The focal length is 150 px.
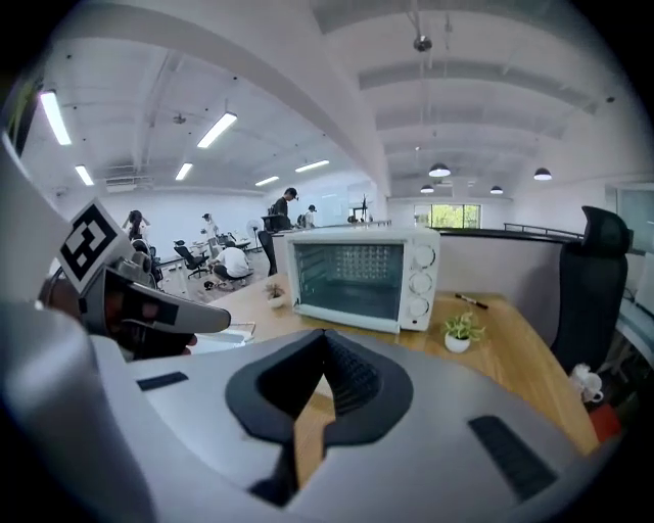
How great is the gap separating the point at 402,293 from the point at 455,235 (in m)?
0.390

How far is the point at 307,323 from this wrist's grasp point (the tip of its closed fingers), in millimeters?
382

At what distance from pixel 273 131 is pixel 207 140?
160.1cm

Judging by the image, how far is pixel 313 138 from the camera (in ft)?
11.517

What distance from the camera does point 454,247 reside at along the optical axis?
507 mm

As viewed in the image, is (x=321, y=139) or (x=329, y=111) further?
(x=321, y=139)

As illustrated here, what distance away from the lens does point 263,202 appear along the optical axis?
5610 millimetres

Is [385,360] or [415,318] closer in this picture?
[385,360]

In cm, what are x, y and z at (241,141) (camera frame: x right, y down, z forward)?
(-211.0, -282.8, 305.1)

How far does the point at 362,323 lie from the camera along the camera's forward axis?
388mm

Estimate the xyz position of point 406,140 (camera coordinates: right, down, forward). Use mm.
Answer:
(2086, -2976, 3204)

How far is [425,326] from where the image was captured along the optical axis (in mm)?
328

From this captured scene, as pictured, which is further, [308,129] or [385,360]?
[308,129]

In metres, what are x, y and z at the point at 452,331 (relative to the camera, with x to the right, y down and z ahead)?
(0.290, 0.178, 0.274)

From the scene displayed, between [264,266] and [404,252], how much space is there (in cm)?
395.2

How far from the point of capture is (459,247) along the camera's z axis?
1.633ft

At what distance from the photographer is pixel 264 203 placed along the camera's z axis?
5.611 meters

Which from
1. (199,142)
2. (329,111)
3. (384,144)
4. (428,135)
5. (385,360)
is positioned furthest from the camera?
(384,144)

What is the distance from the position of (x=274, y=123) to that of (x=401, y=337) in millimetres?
4141

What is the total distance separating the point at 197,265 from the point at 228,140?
3.124 meters

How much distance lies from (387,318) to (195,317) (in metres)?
0.424

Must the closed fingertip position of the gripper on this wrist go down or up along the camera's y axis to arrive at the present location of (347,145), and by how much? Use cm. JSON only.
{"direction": "up", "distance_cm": 159.1}

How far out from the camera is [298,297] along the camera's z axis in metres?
0.497

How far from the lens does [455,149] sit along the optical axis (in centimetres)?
295.3

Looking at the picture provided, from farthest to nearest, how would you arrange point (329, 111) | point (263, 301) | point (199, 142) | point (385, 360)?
point (199, 142) → point (329, 111) → point (263, 301) → point (385, 360)

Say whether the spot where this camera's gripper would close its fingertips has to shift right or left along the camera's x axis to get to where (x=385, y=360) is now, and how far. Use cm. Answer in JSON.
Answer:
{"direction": "right", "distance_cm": 3.7}

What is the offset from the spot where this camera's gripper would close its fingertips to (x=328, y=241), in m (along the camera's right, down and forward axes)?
(0.013, -0.087, 0.295)
